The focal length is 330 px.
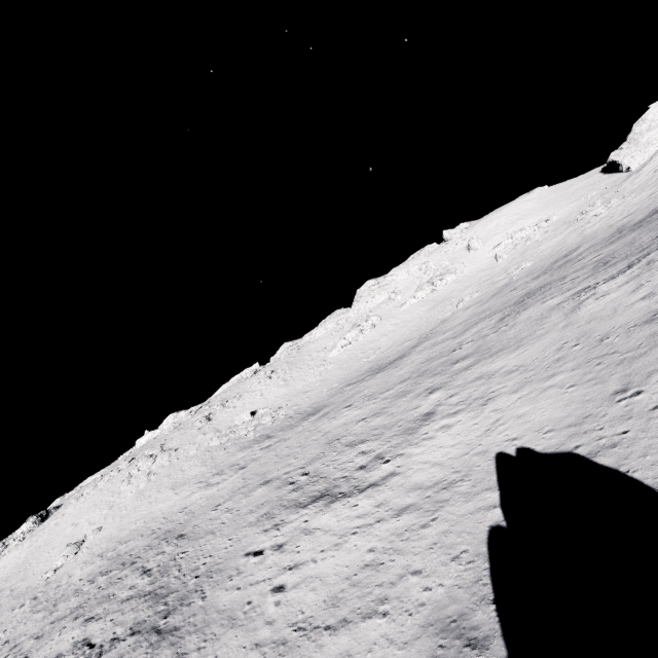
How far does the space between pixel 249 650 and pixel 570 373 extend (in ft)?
54.5

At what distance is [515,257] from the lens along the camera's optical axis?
51.1 m

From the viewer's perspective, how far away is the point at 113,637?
15133mm

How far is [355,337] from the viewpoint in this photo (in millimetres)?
57688

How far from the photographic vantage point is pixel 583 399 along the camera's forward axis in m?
12.9

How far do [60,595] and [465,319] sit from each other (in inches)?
1763

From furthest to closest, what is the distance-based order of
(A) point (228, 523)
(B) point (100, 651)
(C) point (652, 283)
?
(A) point (228, 523)
(C) point (652, 283)
(B) point (100, 651)

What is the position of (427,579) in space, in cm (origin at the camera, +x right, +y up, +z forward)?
(295, -752, 988)

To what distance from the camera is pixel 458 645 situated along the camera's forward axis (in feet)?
25.1

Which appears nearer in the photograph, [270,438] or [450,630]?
[450,630]

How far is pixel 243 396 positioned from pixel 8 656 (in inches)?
1455

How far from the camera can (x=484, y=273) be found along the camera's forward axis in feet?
174

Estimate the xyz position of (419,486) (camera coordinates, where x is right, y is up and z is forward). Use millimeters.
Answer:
(3997, -6933, 14453)

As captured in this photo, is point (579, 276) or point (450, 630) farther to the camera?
point (579, 276)

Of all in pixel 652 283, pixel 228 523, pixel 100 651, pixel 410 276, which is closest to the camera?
pixel 100 651

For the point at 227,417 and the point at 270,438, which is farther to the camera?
the point at 227,417

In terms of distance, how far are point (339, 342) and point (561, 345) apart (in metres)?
41.5

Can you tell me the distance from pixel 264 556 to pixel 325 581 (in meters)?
4.64

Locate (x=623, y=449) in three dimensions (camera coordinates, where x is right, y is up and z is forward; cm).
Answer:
(877, -360, 980)

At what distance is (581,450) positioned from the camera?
35.5ft

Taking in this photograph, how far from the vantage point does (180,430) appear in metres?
52.5

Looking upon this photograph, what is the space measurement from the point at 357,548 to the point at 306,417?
23.7 metres

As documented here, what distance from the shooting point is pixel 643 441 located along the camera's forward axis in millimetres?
9609
